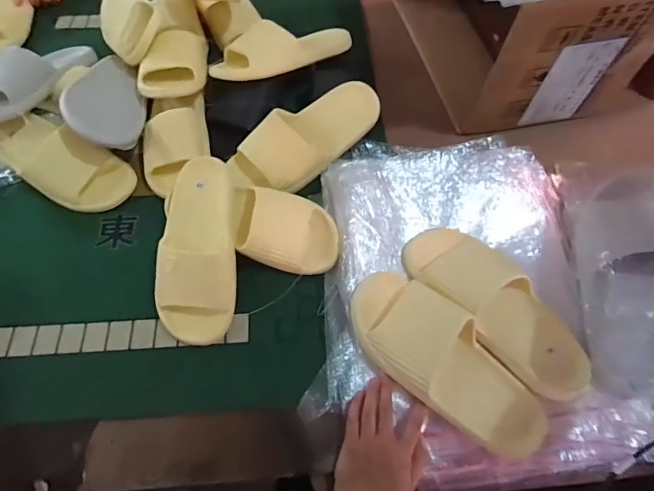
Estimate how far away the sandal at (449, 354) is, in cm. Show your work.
Opposite edges: (355, 288), (547, 431)
Real size: about 29.4 cm
Size in the image = sqrt((547 - 355)^2 + (431 - 288)^2) = 239 px
Focal length: about 420 px
Distance = focal length * real size / size in the image = 420 * 29.4 / 239 = 51.7 cm
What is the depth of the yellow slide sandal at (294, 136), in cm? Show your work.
Opposite edges: (242, 185), (363, 82)
Real size: about 25.1 cm
Size in the image = sqrt((363 - 242)^2 + (185 - 82)^2) = 159 px
Distance = focal length * real size / size in the image = 420 * 25.1 / 159 = 66.3 cm
